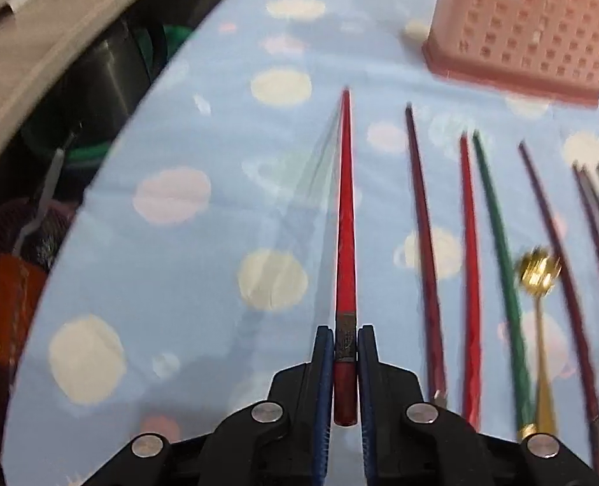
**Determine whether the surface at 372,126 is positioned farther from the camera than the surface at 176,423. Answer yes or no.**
yes

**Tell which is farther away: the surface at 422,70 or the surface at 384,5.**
the surface at 384,5

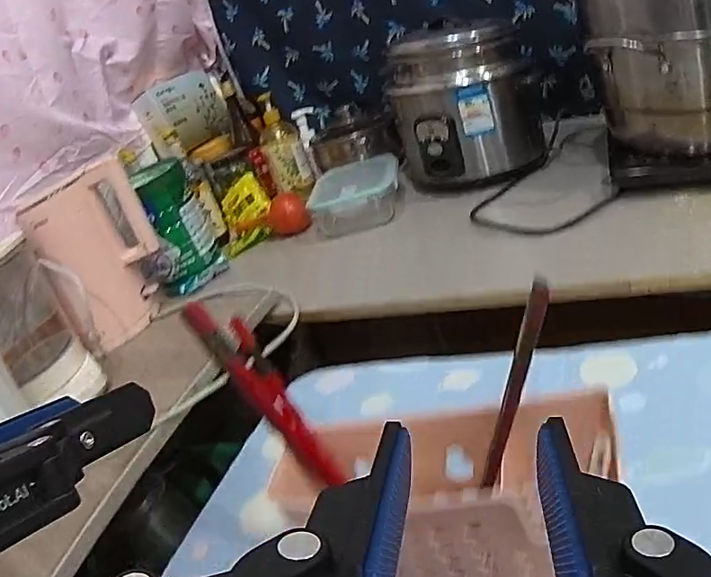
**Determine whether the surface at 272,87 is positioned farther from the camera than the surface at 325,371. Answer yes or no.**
yes

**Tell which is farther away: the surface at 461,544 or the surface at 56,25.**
the surface at 56,25

